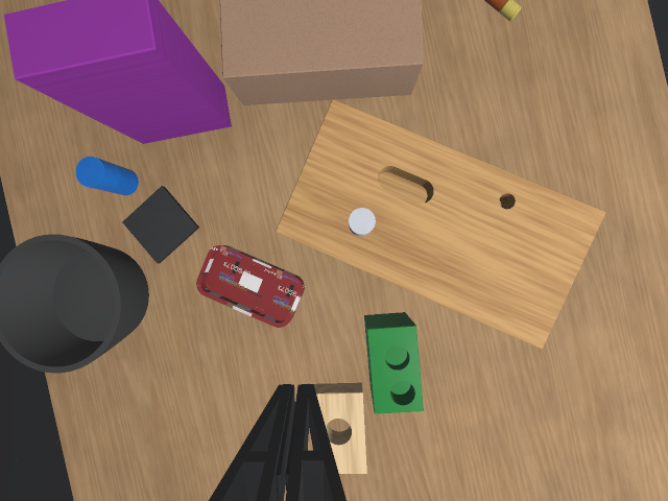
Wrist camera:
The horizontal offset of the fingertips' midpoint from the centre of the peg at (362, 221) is 3 in.
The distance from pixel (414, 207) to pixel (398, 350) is 4 in.
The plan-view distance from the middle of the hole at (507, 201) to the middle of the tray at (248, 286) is 8 in.
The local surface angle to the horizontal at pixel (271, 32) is 0°.
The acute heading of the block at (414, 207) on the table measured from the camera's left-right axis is 24°.
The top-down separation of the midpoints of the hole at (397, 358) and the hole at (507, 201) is 5 in.
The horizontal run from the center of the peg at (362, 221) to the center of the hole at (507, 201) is 4 in.
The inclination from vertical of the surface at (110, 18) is 90°.
